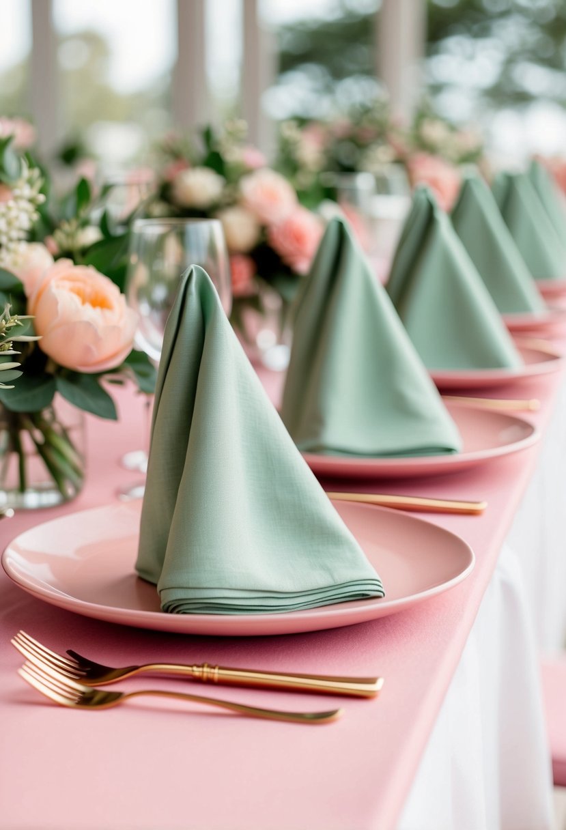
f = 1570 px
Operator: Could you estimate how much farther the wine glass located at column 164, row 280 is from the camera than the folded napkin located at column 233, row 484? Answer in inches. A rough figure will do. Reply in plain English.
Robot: 10 inches.
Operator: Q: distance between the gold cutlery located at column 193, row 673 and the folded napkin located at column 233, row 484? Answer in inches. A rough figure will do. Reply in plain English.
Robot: Roughly 5 inches.
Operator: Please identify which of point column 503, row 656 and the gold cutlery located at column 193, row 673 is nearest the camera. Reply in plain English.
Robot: The gold cutlery located at column 193, row 673 is nearer.
